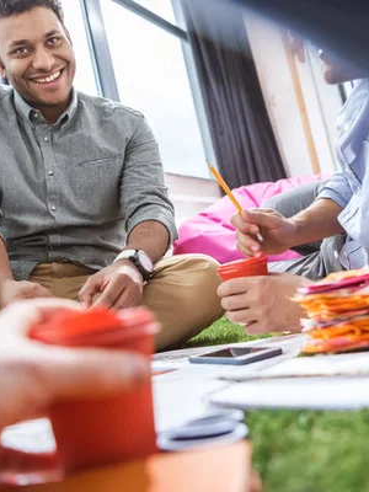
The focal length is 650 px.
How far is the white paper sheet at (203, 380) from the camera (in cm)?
94.1
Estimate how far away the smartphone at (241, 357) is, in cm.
113.2
